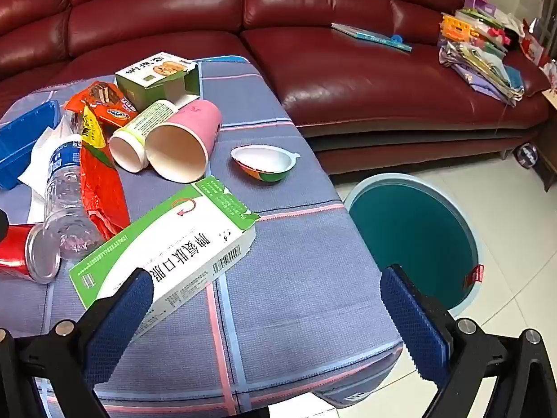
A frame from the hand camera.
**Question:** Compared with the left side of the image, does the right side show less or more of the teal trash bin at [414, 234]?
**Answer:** more

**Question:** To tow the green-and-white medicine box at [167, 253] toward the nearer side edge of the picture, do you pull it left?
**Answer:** yes

